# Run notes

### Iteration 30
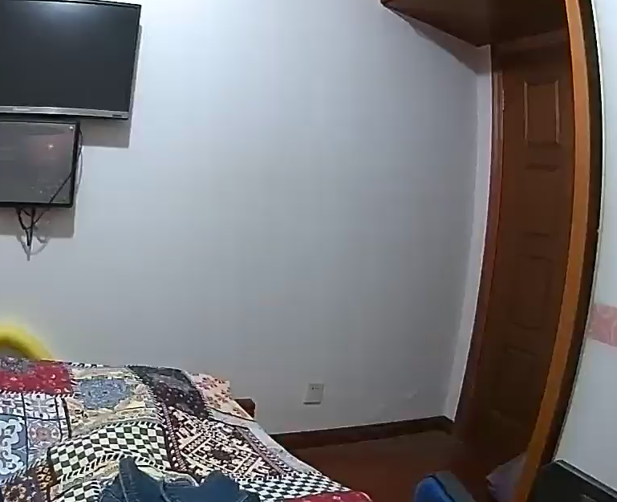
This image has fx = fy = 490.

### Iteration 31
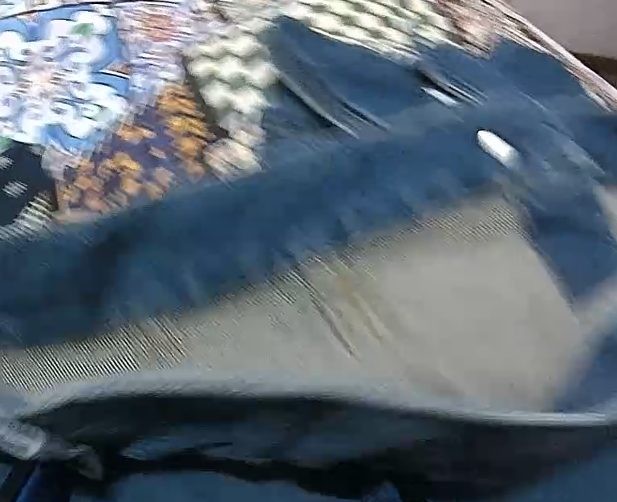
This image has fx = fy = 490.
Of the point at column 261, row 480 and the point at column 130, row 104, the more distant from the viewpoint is the point at column 130, row 104.
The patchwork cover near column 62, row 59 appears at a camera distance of 32 centimeters.
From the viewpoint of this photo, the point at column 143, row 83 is 33 centimeters away.
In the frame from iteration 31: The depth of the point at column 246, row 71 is 28 centimeters.
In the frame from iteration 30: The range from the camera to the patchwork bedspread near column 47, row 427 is 74 centimeters.
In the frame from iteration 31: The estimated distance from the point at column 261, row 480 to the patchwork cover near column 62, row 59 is 34 centimeters.
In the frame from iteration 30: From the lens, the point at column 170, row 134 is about 170 centimeters away.
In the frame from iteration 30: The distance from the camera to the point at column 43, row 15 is 137 centimeters.
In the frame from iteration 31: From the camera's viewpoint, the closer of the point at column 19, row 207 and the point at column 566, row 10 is the point at column 19, row 207.
